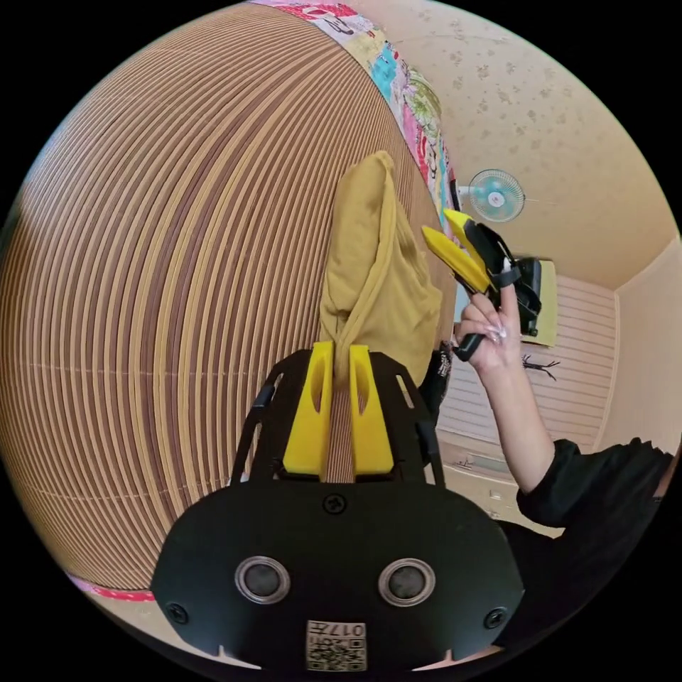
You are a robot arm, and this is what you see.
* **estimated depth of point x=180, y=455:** 9 centimetres
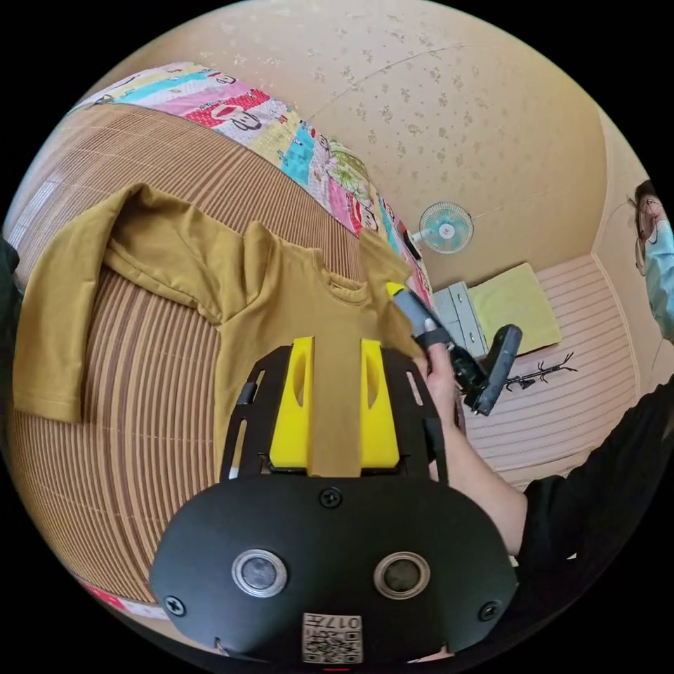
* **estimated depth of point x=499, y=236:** 123 centimetres
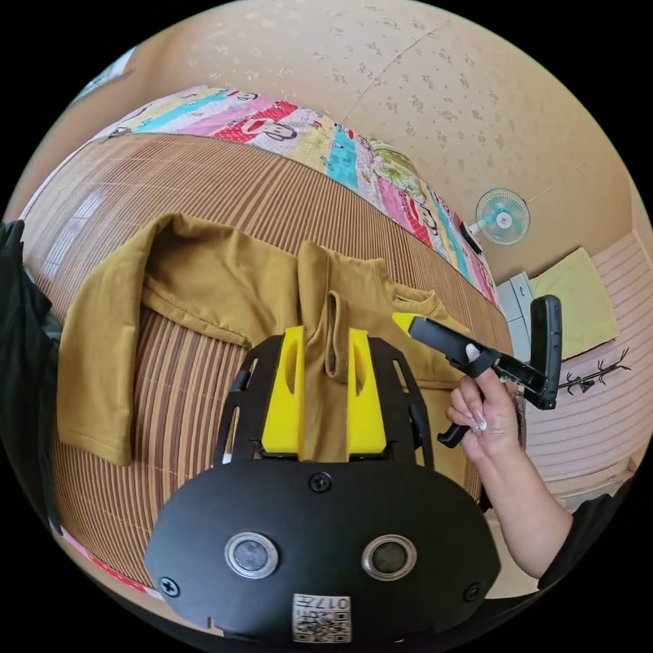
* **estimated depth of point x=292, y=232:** 26 centimetres
